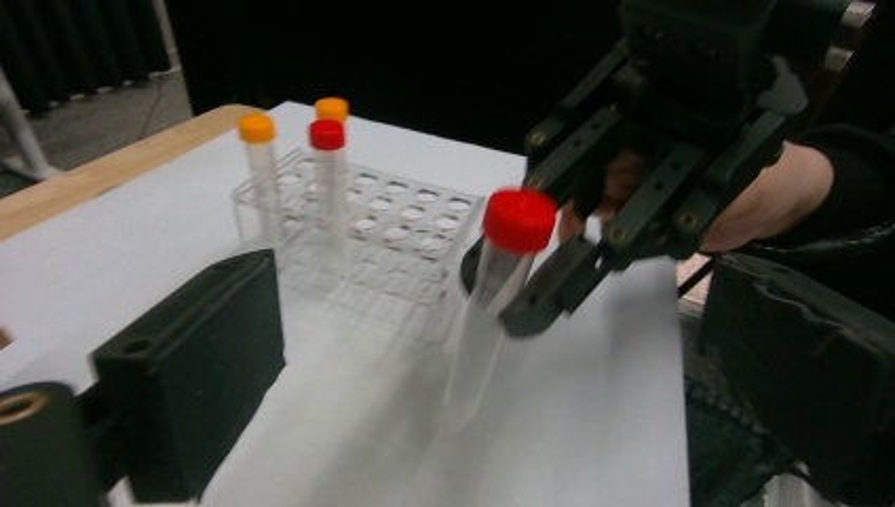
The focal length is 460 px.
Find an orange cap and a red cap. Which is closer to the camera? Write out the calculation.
Orange cap: pixel (256, 123), depth ≈ 27.5 cm
Red cap: pixel (520, 212), depth ≈ 13.3 cm
Comparison: 13.3 < 27.5
Closer to the camera: red cap
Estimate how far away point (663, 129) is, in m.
0.178
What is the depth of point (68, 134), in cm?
175.2
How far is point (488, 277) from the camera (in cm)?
14.7
